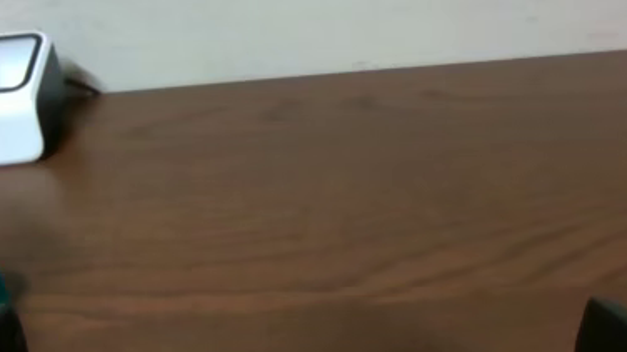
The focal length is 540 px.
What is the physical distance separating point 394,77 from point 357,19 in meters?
0.072

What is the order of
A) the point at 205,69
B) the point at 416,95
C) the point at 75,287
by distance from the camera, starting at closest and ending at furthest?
the point at 75,287 → the point at 416,95 → the point at 205,69

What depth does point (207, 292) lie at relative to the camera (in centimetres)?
32.7

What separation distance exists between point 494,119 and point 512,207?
0.422 ft

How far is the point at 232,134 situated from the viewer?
49.2 cm

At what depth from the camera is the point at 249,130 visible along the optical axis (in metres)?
0.493

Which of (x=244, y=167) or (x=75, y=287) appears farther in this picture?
(x=244, y=167)

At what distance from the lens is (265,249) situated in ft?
1.171

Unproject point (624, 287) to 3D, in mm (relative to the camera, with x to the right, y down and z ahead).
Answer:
(176, 63, 313)

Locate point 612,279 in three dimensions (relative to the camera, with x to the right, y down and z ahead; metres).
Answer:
(0.172, 0.059, 0.319)

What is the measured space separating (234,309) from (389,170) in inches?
6.84

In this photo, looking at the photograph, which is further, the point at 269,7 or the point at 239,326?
the point at 269,7

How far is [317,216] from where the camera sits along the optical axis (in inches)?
15.15

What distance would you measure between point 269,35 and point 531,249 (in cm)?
34.9

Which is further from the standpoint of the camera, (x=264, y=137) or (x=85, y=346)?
(x=264, y=137)

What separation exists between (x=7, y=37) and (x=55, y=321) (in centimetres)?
32.0

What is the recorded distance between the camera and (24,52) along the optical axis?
485 millimetres

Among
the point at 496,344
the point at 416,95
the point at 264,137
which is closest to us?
the point at 496,344

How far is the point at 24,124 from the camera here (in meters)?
0.450

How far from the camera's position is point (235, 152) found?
1.519 feet

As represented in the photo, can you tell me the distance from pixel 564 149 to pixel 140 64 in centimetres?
42.3

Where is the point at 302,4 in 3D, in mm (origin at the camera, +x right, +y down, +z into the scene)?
(-12, -177, 551)

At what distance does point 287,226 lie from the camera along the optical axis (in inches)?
14.79
